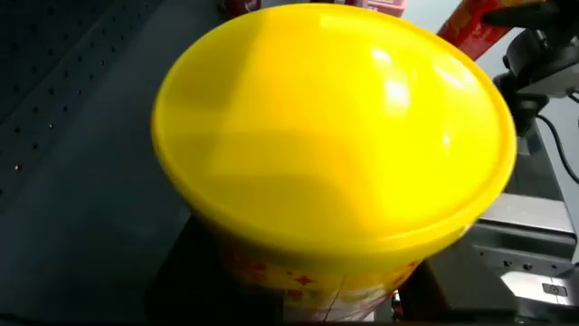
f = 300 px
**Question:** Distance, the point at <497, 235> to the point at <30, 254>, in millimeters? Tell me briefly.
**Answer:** Roughly 538 mm.

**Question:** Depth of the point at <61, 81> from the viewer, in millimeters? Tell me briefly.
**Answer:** 296 mm, roughly.

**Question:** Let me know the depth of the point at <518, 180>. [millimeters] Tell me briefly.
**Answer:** It's roughly 458 mm from the lens.

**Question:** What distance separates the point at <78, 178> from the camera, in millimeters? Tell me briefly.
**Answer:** 279 mm, roughly.

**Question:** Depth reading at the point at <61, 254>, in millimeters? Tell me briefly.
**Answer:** Its depth is about 241 mm.

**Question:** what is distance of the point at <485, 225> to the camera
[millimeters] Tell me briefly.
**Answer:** Somewhere near 427 mm.

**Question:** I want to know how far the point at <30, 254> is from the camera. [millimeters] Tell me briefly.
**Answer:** 240 mm, roughly.

